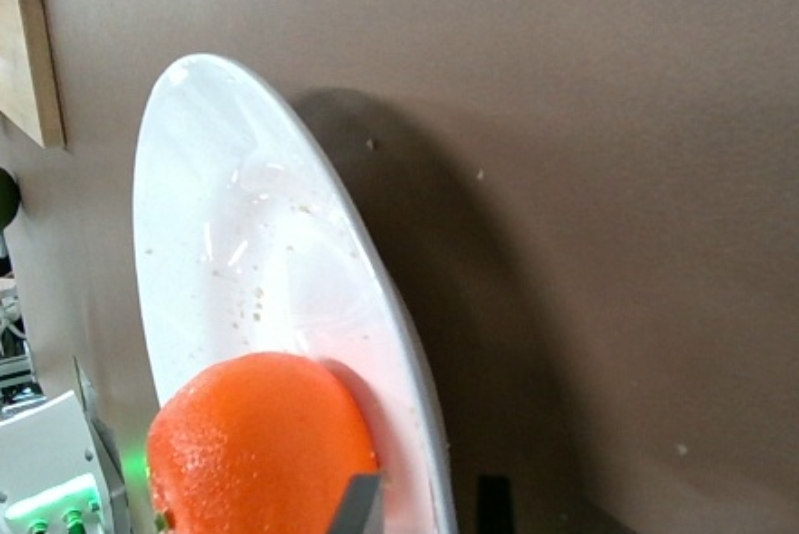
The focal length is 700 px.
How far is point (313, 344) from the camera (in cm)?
22.8
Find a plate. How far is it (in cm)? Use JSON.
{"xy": [257, 257], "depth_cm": 24.8}
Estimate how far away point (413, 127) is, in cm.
17.7
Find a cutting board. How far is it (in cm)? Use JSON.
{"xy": [20, 67], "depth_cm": 57.0}
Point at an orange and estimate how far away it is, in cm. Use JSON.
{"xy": [257, 448], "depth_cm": 18.2}
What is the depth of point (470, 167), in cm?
16.2
